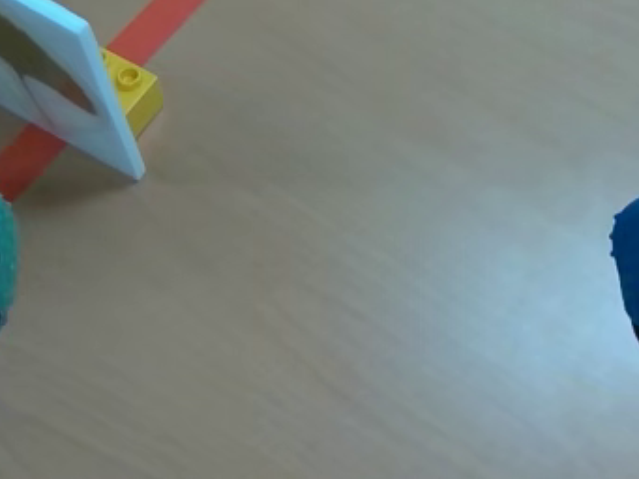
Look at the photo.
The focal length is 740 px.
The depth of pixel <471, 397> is 281 mm.
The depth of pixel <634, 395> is 280 mm.
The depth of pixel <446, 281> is 297 mm.
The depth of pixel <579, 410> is 278 mm.
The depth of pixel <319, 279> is 299 mm.
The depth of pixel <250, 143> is 321 mm.
